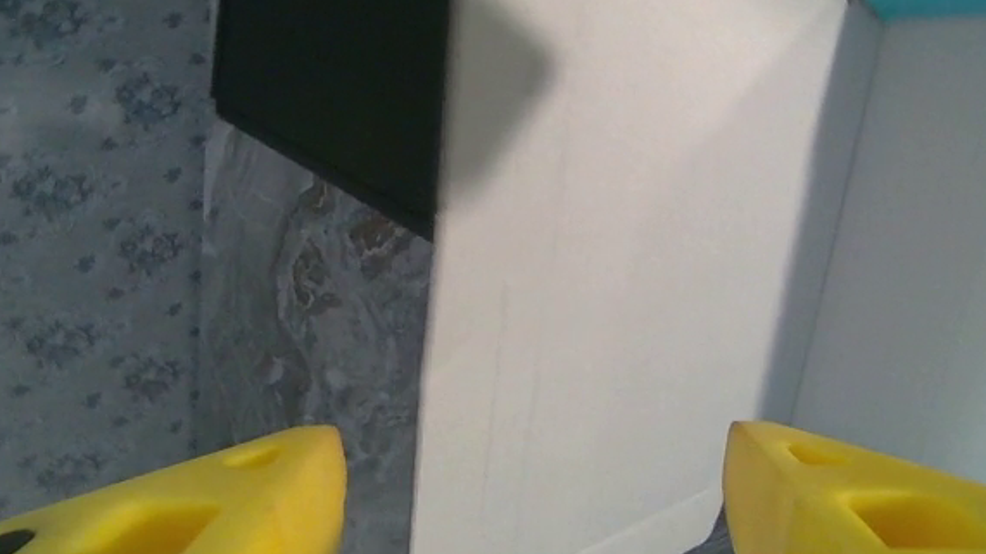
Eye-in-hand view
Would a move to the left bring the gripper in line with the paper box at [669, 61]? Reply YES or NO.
NO

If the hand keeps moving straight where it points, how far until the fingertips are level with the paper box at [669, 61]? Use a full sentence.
Looking down the gripper's axis, the fingertips are behind the paper box at [669, 61] by 11.4 centimeters.

